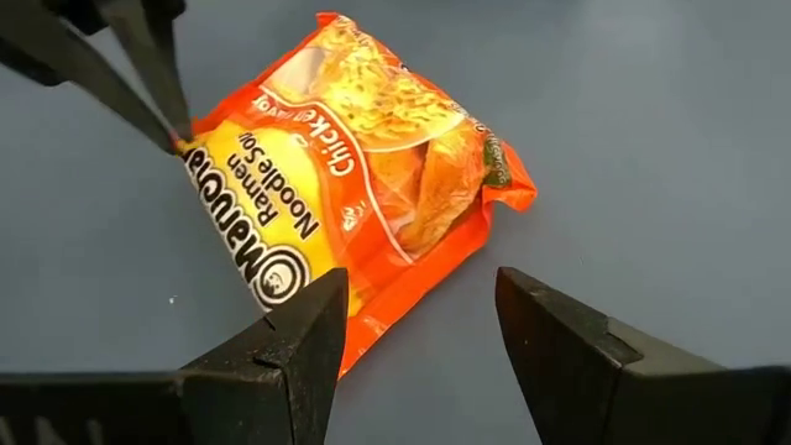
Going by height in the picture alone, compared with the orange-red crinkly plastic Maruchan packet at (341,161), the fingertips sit lower.
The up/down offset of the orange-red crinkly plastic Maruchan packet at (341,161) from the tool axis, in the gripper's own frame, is 24 millimeters up.
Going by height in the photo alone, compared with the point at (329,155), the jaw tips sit lower.
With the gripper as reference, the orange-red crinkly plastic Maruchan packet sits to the left.
